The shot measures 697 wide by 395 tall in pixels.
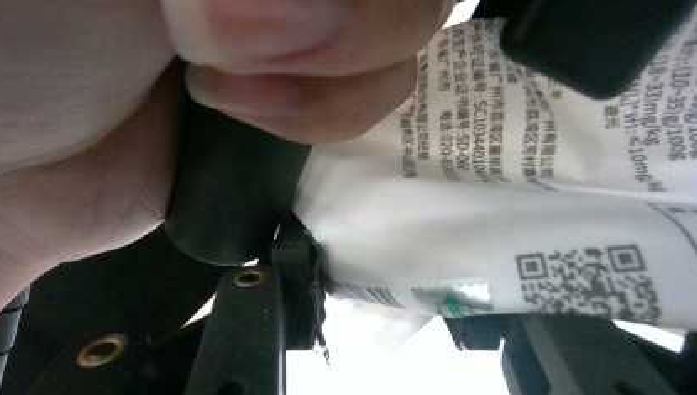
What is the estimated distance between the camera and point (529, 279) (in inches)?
2.56

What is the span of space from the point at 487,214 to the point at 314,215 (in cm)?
4.0

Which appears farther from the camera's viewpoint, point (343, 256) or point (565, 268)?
point (343, 256)

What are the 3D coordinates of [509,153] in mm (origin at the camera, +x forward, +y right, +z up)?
(72, 32, 9)

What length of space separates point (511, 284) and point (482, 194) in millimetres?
18

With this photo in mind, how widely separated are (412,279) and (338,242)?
0.020 metres

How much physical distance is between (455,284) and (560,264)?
0.018m

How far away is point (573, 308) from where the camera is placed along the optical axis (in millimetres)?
62

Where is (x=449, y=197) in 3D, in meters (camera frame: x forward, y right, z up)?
(0.075, 0.021, 0.000)

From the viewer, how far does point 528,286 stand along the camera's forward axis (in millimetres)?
65

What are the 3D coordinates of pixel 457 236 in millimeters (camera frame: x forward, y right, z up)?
(73, 22, -8)

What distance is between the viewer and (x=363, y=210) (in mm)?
84

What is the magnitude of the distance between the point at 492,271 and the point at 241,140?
0.223ft

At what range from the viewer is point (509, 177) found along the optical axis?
73mm

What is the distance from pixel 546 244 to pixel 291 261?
51mm

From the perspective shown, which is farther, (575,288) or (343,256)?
(343,256)

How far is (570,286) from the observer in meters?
0.063

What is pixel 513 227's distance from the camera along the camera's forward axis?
0.226ft

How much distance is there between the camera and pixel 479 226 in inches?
2.81

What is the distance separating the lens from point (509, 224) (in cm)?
6.9

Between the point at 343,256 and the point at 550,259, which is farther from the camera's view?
the point at 343,256
